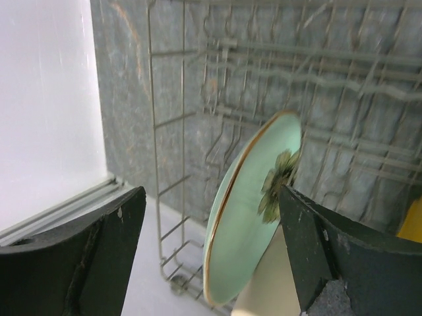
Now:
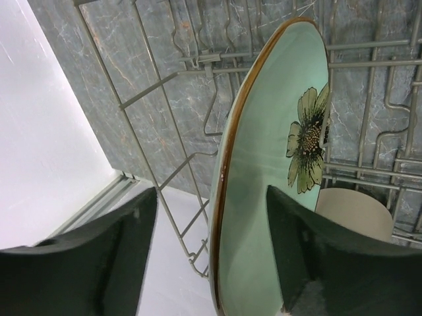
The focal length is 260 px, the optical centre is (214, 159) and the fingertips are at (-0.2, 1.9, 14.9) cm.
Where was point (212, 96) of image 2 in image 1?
[217, 136]
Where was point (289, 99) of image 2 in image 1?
[271, 154]
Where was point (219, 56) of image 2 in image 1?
[231, 111]
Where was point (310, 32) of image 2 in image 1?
[293, 119]
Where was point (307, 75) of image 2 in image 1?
[286, 142]
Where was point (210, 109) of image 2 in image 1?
[213, 145]
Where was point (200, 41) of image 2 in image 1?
[221, 97]
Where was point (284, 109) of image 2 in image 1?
[266, 160]
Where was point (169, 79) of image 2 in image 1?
[189, 115]
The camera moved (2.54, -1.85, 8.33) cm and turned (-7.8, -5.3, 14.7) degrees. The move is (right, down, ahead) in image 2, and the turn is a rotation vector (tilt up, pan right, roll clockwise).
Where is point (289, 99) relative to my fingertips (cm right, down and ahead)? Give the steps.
Match in image 1: (271, 154)
Lens distortion: small
Without the rotation = (271, 154) rotated by (7.8, 5.3, -14.7) degrees = (290, 100)
Disparity in x = 290 - 289 = 1 px, too small to triangulate
Depth by eye ≈ 14.1 cm
Right of the camera = (x - centre x) · depth / focal length = (289 - 214) · 14.1 / 260 = 4.1 cm
Down from the camera = (y - centre y) · depth / focal length = (99 - 159) · 14.1 / 260 = -3.3 cm
Offset = (right, down, depth) - fingertips = (4.1, -3.3, 14.1) - (-0.2, 1.9, 14.9) = (4.3, -5.2, -0.8) cm
Is that point where the fingertips would close? no
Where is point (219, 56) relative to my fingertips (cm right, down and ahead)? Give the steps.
Match in image 1: (231, 111)
Lens distortion: small
Without the rotation = (231, 111) rotated by (7.8, 5.3, -14.7) degrees = (238, 67)
Disparity in x = 238 - 219 = 19 px
Pixels from centre = 238 - 214 = 24 px
Depth = (focal length · move right - pixels from centre · move ahead) / disparity = (260 · 2.54 - 24 · 8.33) / 19 = (660.4 - 199.92) / 19 = 460.48 / 19 = 24.2 cm
Right of the camera = (x - centre x) · depth / focal length = (219 - 214) · 24.2 / 260 = 0.5 cm
Down from the camera = (y - centre y) · depth / focal length = (56 - 159) · 24.2 / 260 = -9.6 cm
Offset = (right, down, depth) - fingertips = (0.5, -9.6, 24.2) - (-0.2, 1.9, 14.9) = (0.7, -11.5, 9.3) cm
Is that point where the fingertips would close? no
